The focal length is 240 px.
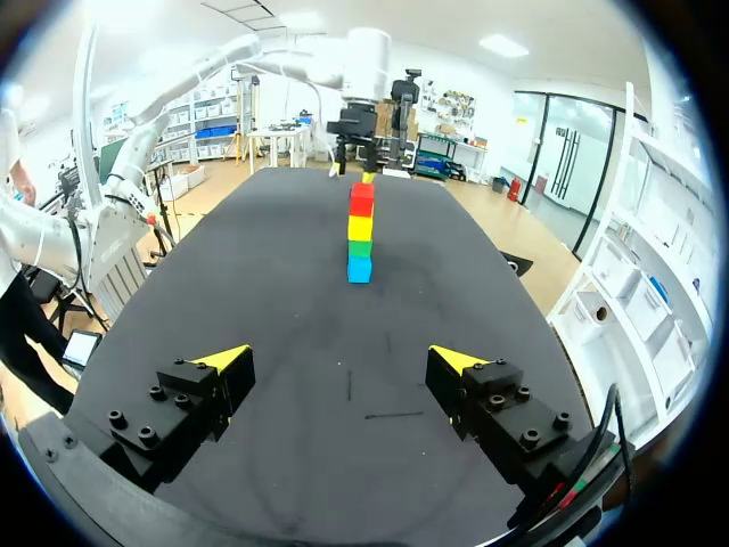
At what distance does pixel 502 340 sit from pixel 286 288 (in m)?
0.308

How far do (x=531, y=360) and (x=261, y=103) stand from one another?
4.983 metres

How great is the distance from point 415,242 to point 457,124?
433.6cm

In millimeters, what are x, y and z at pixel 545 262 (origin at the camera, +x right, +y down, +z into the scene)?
(2058, -32, 1922)

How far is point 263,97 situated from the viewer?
3.490m

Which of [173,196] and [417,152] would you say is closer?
[173,196]

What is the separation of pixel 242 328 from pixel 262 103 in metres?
4.796

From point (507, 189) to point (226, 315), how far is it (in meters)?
4.884

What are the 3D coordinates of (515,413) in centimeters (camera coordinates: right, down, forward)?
(5.0, 4.4, 4.9)

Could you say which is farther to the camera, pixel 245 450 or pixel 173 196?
pixel 173 196

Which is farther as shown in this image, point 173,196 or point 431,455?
point 173,196

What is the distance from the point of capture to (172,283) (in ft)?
0.996

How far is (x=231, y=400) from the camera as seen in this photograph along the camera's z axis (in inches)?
2.95

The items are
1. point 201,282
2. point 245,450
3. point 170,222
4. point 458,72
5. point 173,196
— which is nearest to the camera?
point 245,450

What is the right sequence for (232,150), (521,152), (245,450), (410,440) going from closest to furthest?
(245,450), (410,440), (521,152), (232,150)

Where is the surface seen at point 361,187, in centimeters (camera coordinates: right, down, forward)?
(1.7, -10.9, 32.3)

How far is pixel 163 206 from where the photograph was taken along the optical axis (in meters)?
1.239

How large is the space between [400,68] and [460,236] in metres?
4.238

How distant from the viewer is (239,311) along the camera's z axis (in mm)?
282

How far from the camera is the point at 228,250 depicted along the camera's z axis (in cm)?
38.4

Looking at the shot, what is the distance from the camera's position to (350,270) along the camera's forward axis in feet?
1.122

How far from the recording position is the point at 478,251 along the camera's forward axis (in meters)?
0.446

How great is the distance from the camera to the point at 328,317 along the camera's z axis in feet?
0.952
